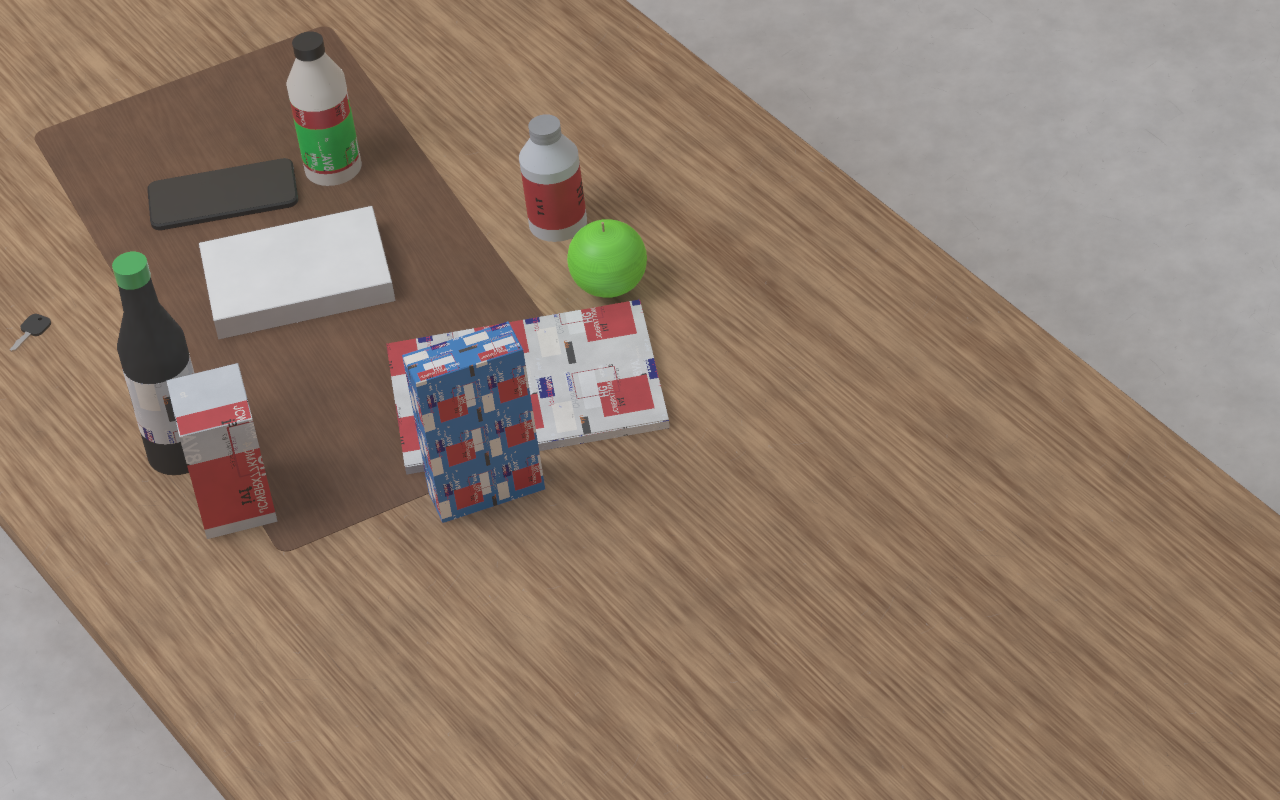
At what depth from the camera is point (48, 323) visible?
10.012ft

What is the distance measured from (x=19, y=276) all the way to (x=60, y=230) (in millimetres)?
72

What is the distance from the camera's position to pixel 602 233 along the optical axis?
297.4 cm

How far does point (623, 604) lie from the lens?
2735 millimetres

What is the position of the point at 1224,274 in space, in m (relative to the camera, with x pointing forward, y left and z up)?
(3.987, -0.726, 0.156)

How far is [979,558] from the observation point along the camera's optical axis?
8.977 ft

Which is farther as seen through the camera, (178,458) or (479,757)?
(178,458)

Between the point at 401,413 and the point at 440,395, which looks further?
the point at 401,413

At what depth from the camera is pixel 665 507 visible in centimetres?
281.2

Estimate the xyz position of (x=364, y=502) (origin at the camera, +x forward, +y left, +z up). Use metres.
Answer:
(2.848, 0.245, -0.091)

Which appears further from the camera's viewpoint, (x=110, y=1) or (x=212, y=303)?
(x=110, y=1)

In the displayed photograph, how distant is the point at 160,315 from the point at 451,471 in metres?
0.287

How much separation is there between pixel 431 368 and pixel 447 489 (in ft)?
0.440

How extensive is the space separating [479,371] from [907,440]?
39.8cm

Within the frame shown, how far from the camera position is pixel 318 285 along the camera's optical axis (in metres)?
3.021

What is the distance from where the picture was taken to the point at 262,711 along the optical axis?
2685mm

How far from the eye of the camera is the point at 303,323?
9.918 feet
